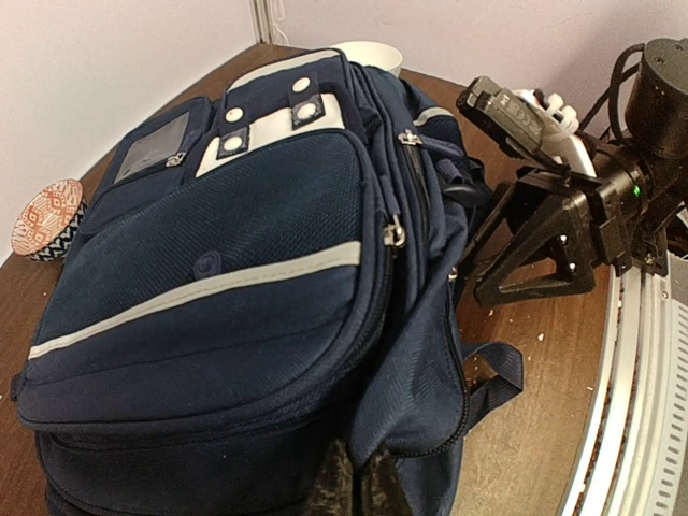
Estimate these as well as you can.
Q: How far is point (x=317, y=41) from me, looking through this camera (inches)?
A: 26.0 inches
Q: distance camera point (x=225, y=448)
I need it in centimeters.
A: 10.9 centimeters
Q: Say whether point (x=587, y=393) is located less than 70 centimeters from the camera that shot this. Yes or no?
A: yes
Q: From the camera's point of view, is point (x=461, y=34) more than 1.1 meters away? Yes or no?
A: no
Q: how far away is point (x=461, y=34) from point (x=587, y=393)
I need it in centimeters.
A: 56.8 centimeters
